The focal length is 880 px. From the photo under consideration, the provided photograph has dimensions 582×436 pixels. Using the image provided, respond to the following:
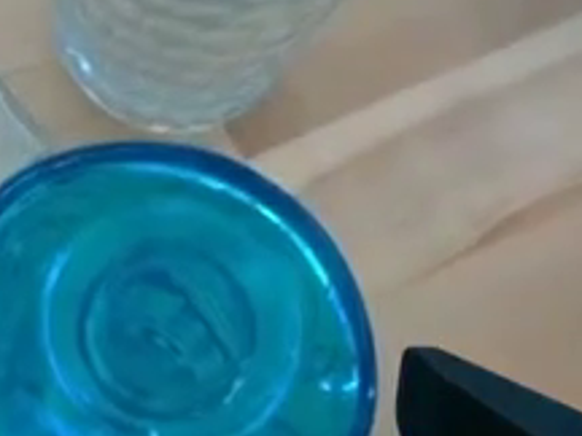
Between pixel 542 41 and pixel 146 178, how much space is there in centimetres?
18.0

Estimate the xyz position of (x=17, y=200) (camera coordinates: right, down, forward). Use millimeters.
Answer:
(-38, -2, 115)

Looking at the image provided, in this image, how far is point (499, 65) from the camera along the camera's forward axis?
263 mm

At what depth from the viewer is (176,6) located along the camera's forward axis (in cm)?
16.4

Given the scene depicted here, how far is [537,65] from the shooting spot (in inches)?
10.52

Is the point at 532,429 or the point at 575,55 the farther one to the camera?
the point at 575,55

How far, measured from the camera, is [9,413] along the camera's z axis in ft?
0.36

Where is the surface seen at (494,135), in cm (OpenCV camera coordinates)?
(5.3, -2.2, 25.5)

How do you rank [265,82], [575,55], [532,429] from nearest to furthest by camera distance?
[532,429], [265,82], [575,55]

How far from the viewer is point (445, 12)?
265 mm

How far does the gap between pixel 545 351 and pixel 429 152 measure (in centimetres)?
5.8

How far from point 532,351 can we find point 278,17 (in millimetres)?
113

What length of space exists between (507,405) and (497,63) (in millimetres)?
184

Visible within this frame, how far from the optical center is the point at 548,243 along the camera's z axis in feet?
0.81

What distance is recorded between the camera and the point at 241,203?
0.413 ft

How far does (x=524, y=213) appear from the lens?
249mm

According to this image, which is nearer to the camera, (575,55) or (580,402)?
(580,402)

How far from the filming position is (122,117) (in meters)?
0.22

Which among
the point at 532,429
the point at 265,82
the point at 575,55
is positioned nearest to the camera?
the point at 532,429

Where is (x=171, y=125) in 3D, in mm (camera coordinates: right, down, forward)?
(-31, -24, 222)
